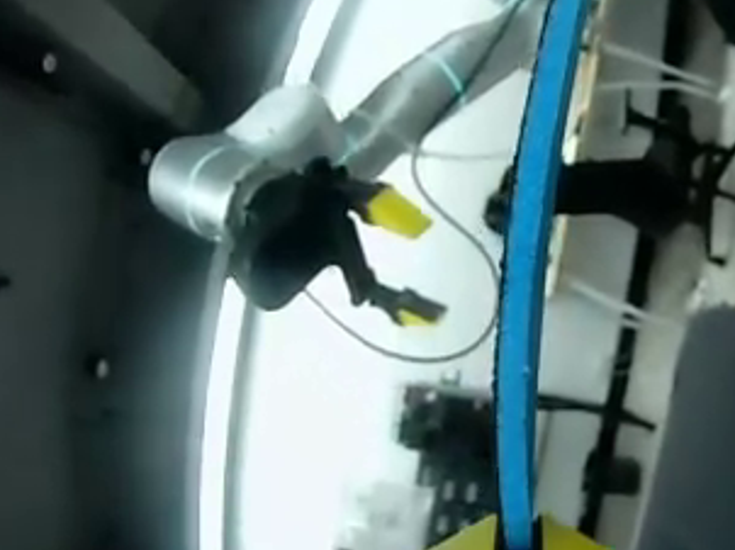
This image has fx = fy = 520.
The spot at pixel (358,543) — depth in feet? Round it.
Roughly 10 feet.
I'm trying to figure out if the spot at pixel (261,524) or the insole @ (534,217) is closer to the camera. Which?
The insole @ (534,217), by the look of it.
What's the distance to the spot at pixel (130,156) from the camera position in feet? Round it.
It's about 10 feet away.
So how far away from us is the spot at pixel (429,390) in this picture in feet? Round it.
I'd estimate 9 feet.
camera to the spot at pixel (137,98) distance pls
Answer in feet. Round it.
That's 8 feet.
Please report the distance between the lens and the spot at pixel (714,74). Answer in feet. Round it.
Estimated at 8 feet.
Looking at this photo, what's the depth of the spot at pixel (203,380) in feet? Round it.
It's 9 feet away.
